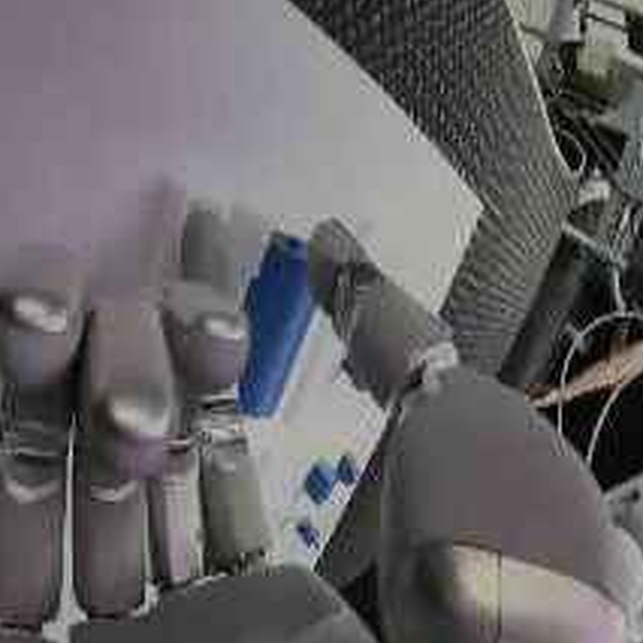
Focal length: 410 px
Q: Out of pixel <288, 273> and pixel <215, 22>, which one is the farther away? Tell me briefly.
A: Pixel <288, 273>.
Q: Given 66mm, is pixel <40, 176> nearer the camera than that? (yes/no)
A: No.
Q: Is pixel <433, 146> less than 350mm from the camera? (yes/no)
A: Yes.
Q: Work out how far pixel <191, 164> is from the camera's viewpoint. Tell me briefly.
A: Estimated at 133mm.
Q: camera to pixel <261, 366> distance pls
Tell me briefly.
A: 160mm from the camera.
